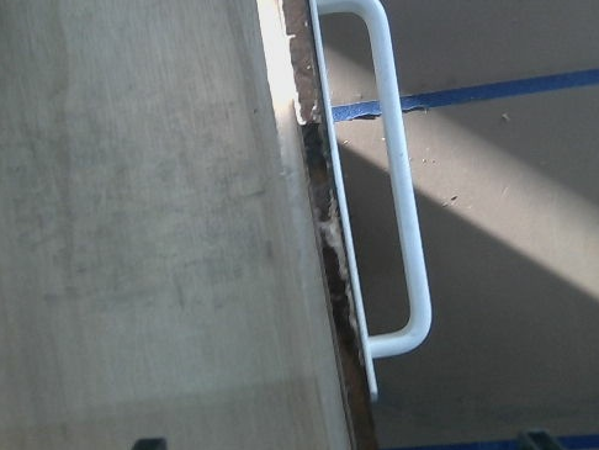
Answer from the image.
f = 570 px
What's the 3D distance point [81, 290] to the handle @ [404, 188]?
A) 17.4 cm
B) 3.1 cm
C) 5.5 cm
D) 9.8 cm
A
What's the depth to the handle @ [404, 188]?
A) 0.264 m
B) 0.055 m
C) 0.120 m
A
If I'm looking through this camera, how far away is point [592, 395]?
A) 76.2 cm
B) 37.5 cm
B
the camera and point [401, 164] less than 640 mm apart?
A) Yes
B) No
A
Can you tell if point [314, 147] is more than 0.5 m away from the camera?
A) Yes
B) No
B
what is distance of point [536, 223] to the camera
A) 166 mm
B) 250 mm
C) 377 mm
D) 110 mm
C
